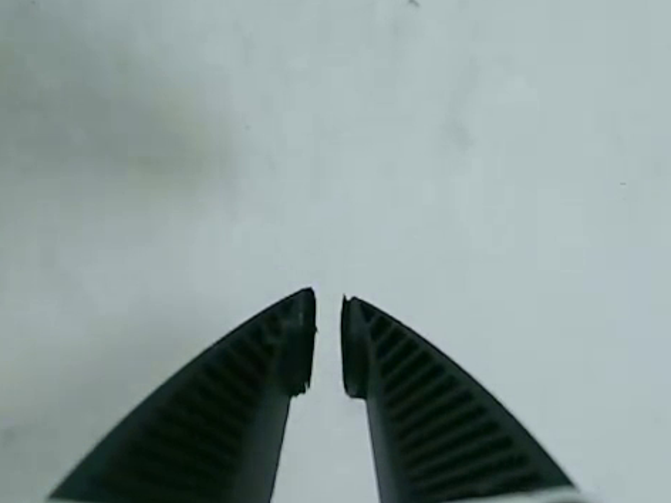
camera to the spot at <152, 333> distance pls
Answer in a sentence. -> From the viewpoint of this photo, the spot at <152, 333> is 0.17 m away.
Estimate the camera's range to the spot at <294, 166>. Answer in a sentence. -> The spot at <294, 166> has a depth from the camera of 0.16 m.
Nearer to camera: the spot at <621, 78>, or the spot at <639, 367>? Answer in a sentence. -> Of the spot at <621, 78> and the spot at <639, 367>, the camera is closer to the spot at <621, 78>.
At what distance from the camera does the spot at <13, 398> appear? Answer in a sentence. -> From the lens, the spot at <13, 398> is about 0.16 m away.
Distance of the spot at <152, 333> relative to the spot at <639, 367>? Answer in a sentence. -> The estimated distance from the spot at <152, 333> to the spot at <639, 367> is 0.15 m.
Please report the distance between the lens and the spot at <86, 355>. Answer in a sentence. -> Measured from the camera, the spot at <86, 355> is 0.17 m away.
Let me know the depth of the spot at <476, 122>. Answer in a sentence. -> The distance from the camera to the spot at <476, 122> is 0.17 m.
